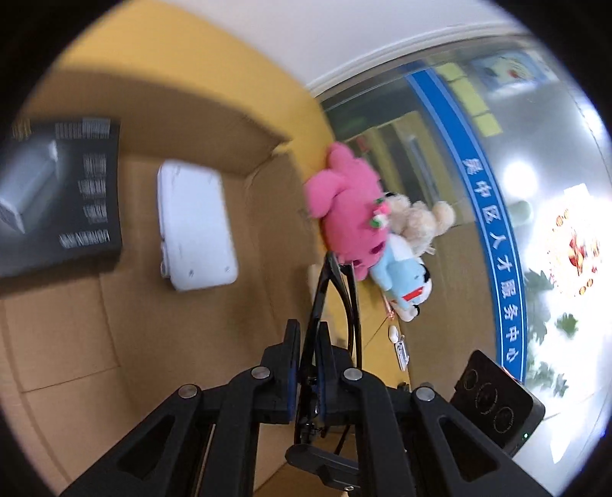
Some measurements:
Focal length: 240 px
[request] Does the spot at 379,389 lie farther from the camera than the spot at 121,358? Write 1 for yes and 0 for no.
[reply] 0
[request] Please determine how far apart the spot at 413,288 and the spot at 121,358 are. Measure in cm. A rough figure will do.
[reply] 49 cm.
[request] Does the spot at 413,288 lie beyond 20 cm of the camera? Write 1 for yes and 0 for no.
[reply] 1
